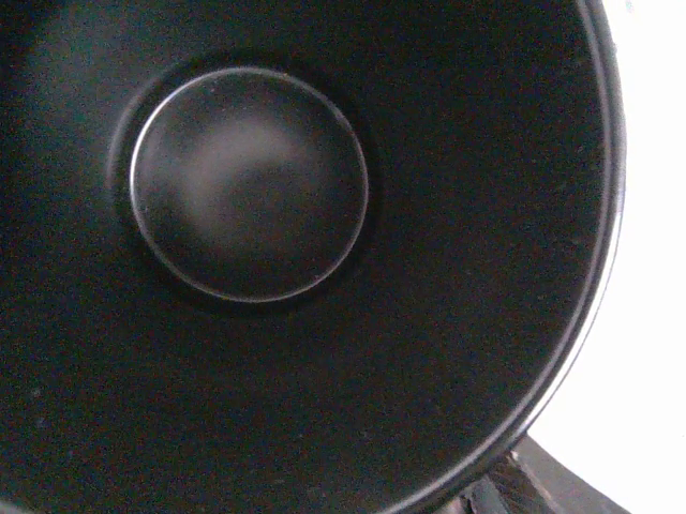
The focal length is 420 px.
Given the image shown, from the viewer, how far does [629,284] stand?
0.537 feet

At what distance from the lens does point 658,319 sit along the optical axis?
169 millimetres

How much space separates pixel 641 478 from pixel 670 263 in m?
0.09

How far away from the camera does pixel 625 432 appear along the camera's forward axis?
6.83 inches

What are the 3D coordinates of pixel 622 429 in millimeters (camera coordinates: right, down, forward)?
(117, 71, 173)

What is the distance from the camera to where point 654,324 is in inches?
6.64

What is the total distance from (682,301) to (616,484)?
0.08 metres

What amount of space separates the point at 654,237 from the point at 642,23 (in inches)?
3.07

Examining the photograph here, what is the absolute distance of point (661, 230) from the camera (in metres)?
0.16

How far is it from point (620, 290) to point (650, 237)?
0.078 ft

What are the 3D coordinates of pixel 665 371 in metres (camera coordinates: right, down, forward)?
(0.134, 0.047, 0.173)

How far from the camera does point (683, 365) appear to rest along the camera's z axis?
174 millimetres

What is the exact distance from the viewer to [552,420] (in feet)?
0.54

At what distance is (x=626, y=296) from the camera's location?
164 mm

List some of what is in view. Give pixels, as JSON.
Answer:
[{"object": "black cup", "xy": [247, 182]}]
